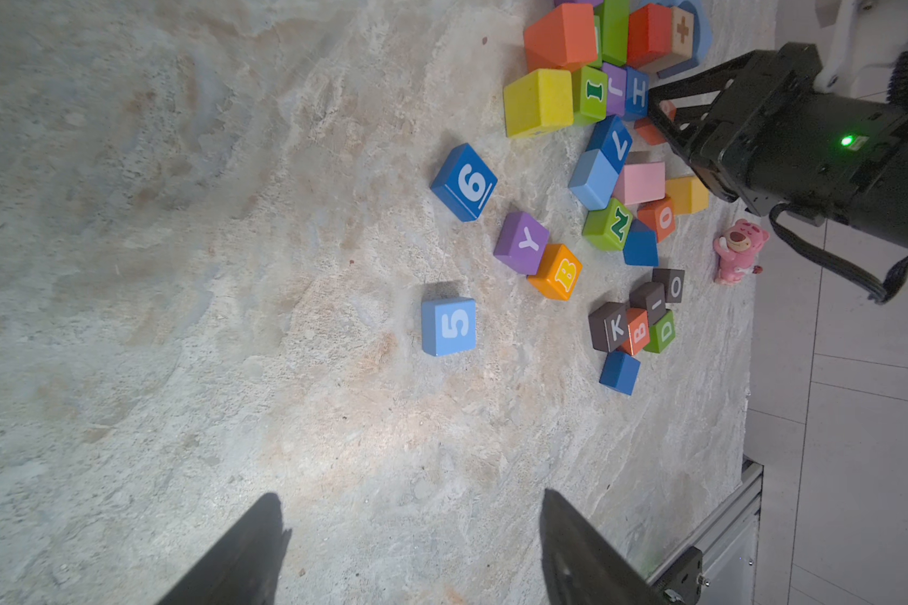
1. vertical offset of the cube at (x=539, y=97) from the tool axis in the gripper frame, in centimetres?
The up/down move of the end effector in its own frame that lines it up with the cube at (x=539, y=97) is 9.0 centimetres up.
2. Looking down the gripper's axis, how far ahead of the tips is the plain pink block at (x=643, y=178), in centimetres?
Only counting the approach direction, the plain pink block at (x=643, y=178) is forward of the fingertip plane by 23.9 centimetres.
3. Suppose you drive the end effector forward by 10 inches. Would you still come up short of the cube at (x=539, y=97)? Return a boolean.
False
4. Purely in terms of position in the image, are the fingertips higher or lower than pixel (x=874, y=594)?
In the image, the fingertips appear higher than pixel (x=874, y=594).
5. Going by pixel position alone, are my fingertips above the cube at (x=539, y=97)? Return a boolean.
False.
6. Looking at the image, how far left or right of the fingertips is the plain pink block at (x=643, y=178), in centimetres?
To be in line with the plain pink block at (x=643, y=178), the fingertips should slide 18.5 centimetres right.
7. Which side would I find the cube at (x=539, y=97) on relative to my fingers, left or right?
For alignment with the cube at (x=539, y=97), the direction of travel is right.
